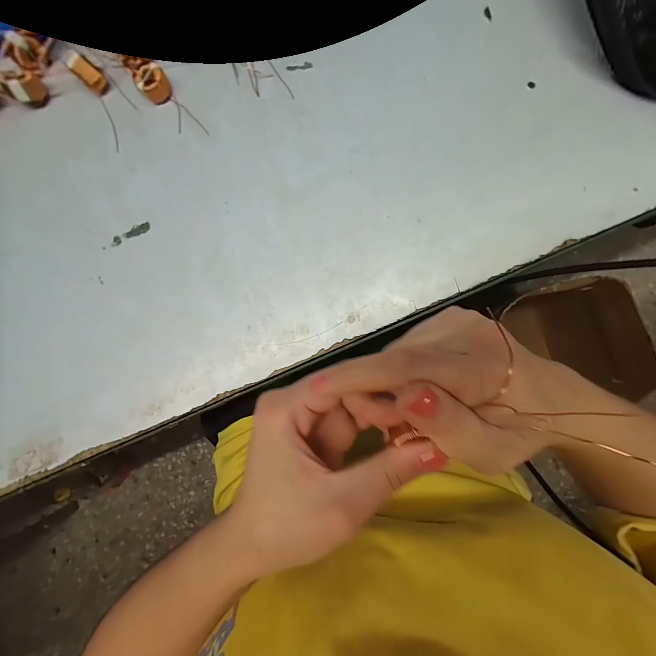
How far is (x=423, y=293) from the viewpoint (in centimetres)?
22.0

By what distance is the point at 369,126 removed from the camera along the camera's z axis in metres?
0.231

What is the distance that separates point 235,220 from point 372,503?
8.39 inches

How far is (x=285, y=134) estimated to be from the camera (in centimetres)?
23.3

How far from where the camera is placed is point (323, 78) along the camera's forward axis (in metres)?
0.237

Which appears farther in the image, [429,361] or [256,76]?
[256,76]

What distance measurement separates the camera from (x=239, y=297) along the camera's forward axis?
0.225 metres

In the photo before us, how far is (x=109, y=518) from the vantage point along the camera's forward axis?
893 millimetres

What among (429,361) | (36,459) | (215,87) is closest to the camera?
(429,361)

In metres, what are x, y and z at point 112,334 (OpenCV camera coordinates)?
(-0.167, 0.005, 0.224)

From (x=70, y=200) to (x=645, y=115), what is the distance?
1.516 ft

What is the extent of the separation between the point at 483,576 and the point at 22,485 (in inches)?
12.74

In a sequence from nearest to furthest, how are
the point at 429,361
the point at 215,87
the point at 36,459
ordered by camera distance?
the point at 429,361 < the point at 36,459 < the point at 215,87

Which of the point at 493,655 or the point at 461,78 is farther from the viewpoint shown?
the point at 461,78

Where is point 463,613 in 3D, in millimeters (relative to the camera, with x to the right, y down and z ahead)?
(71, 148, 150)

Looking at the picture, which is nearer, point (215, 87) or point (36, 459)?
point (36, 459)

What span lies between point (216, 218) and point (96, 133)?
0.131m

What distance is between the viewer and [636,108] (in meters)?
0.225

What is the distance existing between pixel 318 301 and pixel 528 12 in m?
0.292

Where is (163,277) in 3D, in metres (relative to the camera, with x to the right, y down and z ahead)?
(-0.129, -0.039, 0.227)

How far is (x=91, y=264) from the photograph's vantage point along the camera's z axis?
0.229m

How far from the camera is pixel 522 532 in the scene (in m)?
0.179

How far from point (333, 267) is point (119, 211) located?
0.180m
